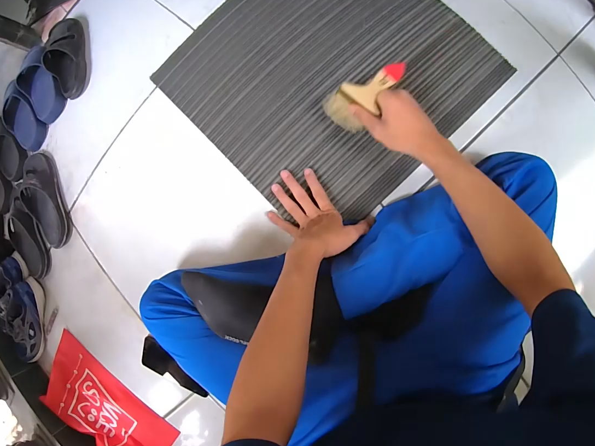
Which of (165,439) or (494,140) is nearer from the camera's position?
(494,140)

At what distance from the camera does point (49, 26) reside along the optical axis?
2.221 ft

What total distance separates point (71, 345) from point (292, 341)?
2.326 feet

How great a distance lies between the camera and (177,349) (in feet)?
1.584

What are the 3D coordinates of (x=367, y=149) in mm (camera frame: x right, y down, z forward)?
(113, -122, 530)

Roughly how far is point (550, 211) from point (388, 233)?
0.242 metres

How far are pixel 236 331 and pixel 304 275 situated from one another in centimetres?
13.5

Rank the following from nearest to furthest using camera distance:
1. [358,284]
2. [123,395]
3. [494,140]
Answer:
1. [358,284]
2. [494,140]
3. [123,395]

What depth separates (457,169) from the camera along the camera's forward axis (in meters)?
0.380

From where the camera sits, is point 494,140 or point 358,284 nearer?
point 358,284

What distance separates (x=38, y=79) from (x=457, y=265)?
1.051 m

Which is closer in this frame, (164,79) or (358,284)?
(358,284)

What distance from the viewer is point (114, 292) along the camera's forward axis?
2.075 ft

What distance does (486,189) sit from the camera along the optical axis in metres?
0.356

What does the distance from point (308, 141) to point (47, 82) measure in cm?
71.5

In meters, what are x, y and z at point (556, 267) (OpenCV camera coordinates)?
(0.287, 0.042, 0.287)

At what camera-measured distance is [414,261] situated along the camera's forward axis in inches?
16.21

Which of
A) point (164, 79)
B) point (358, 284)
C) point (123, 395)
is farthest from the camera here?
point (123, 395)

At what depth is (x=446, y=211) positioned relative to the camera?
0.412 metres

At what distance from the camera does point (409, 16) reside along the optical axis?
1.671 feet

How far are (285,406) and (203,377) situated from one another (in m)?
0.243

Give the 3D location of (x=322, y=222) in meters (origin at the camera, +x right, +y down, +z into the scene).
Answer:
(0.037, -0.001, 0.494)

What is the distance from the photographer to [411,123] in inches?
16.13
